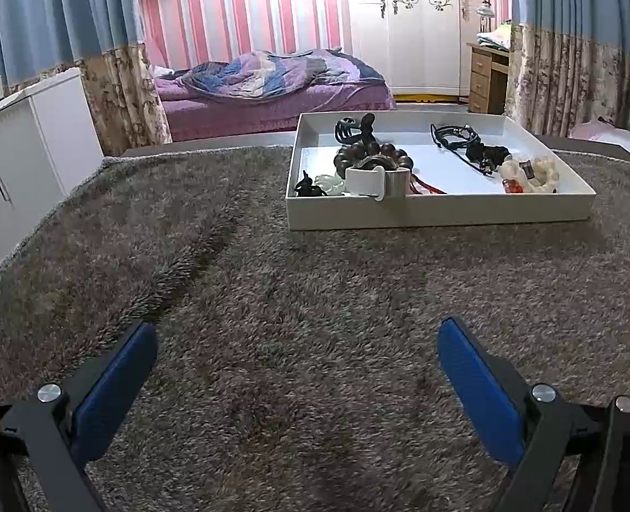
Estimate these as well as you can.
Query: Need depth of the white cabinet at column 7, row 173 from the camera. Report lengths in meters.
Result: ~0.795 meters
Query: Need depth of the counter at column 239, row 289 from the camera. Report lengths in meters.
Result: ~0.253 meters
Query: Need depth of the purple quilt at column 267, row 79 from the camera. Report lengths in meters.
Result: ~2.077 meters
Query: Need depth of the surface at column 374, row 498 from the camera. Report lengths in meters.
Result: ~0.135 meters
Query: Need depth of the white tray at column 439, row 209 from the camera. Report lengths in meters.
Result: ~0.288 meters
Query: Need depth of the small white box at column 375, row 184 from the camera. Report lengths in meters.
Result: ~0.272 meters
